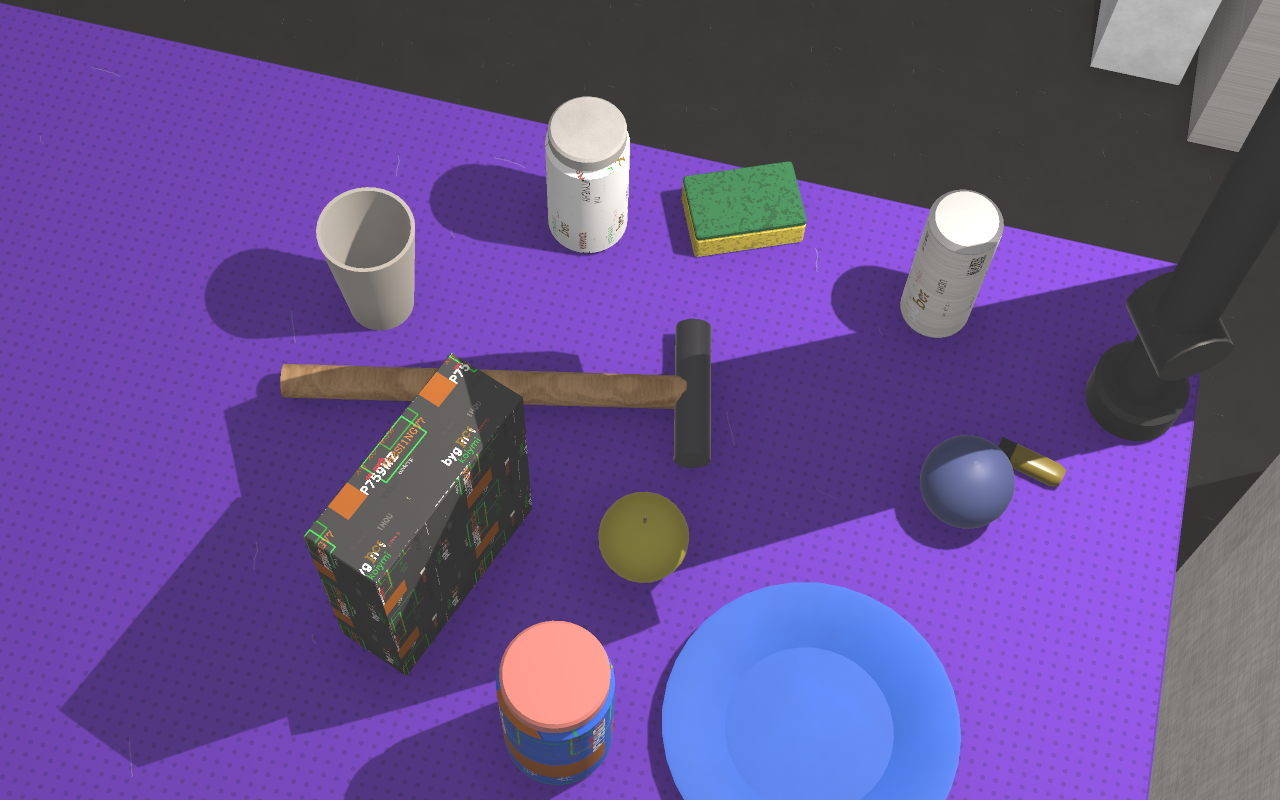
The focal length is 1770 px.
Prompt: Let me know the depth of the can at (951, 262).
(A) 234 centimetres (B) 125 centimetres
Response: B

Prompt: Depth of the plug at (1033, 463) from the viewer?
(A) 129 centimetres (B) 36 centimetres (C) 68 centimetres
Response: A

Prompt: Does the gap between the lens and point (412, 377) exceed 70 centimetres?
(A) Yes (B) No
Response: A

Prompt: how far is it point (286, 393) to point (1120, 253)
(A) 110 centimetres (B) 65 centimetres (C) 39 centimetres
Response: B

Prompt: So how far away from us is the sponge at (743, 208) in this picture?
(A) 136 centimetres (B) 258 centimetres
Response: A

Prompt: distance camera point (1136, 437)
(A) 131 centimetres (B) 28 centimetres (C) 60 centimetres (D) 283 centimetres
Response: A

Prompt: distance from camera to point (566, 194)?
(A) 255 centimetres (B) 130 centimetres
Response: B

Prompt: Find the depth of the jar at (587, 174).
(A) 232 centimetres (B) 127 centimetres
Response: B

